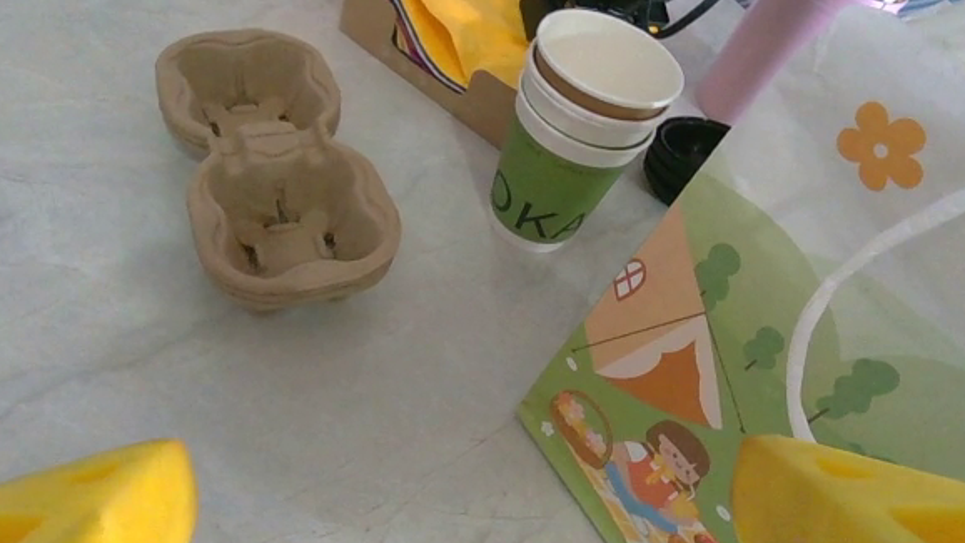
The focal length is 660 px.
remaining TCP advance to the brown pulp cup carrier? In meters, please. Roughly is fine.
0.28m
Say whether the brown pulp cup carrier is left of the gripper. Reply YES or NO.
YES
